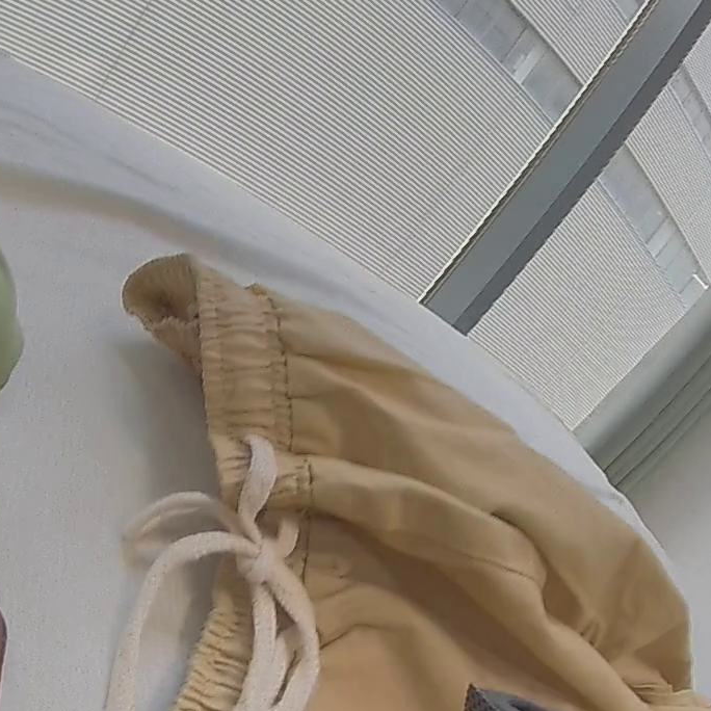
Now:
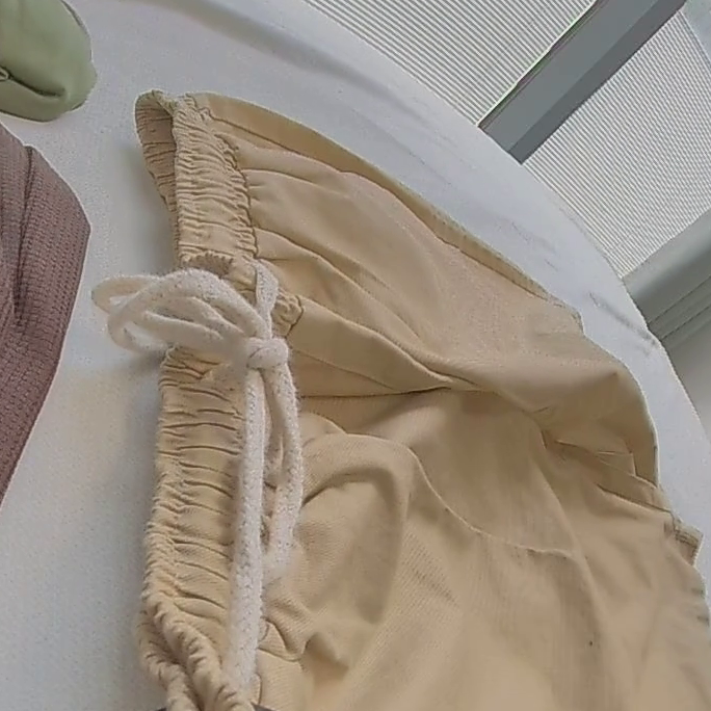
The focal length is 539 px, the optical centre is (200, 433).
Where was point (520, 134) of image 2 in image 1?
[462, 308]
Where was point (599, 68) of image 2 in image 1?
[531, 235]
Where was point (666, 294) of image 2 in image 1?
[613, 441]
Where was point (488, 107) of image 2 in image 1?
[427, 284]
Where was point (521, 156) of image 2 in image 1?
[465, 329]
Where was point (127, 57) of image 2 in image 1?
[66, 289]
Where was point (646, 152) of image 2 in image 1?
[580, 309]
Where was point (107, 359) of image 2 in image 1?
out of view
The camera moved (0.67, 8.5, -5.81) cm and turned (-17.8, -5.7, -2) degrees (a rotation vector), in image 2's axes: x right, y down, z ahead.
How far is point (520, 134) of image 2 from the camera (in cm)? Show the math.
Same point in image 1: (462, 308)
Lens distortion: too large to triangulate
Estimated depth ≈ 113.9 cm
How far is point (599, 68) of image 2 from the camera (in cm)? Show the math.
Same point in image 1: (531, 235)
Lens distortion: too large to triangulate
Estimated depth ≈ 95.3 cm
